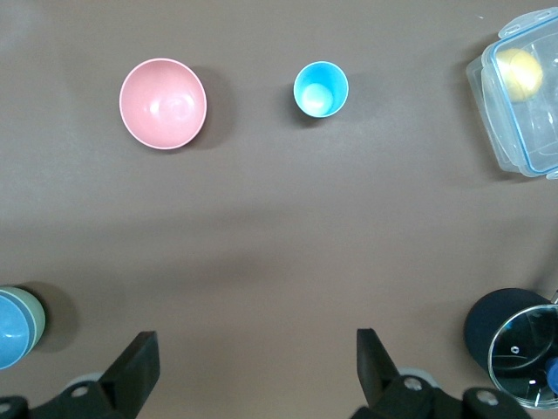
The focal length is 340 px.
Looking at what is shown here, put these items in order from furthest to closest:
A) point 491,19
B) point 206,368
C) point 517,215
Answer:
point 206,368, point 517,215, point 491,19

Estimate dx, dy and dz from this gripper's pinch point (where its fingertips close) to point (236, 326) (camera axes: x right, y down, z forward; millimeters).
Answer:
(-70, 149, 448)

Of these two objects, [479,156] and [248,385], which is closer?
[479,156]

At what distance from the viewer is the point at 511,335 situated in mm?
511

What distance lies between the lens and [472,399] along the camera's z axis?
0.096 meters

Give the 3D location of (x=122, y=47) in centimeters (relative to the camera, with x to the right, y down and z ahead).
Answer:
(-26.2, -26.9, 55.2)

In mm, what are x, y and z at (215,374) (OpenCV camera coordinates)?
(-122, 304, 626)

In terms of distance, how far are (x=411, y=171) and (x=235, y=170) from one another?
0.966ft

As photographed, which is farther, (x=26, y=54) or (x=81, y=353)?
(x=81, y=353)

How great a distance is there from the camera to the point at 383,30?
53.4 cm

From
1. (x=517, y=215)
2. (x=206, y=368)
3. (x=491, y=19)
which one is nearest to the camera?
(x=491, y=19)

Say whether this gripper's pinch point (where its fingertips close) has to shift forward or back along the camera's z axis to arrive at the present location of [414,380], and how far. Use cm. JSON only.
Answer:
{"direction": "back", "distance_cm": 5.9}

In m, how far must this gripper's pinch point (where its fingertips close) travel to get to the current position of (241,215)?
0.427

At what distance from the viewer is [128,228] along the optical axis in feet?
1.951

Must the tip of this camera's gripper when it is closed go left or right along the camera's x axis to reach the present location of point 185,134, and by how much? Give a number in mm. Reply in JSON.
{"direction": "left", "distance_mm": 146}

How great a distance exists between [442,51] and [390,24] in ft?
0.312

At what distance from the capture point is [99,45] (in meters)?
0.553

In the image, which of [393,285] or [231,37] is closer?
[231,37]

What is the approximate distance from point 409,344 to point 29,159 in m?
0.748

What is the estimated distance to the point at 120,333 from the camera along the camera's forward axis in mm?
623

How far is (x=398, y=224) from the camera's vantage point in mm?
576

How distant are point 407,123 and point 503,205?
0.216 meters

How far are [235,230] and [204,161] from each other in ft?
0.424

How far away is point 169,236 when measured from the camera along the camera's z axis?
0.594 m

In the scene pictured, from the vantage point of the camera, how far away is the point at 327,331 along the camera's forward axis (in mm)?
606

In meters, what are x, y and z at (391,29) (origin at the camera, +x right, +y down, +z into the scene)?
(0.176, -0.289, 0.533)

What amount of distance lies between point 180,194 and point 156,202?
45 millimetres
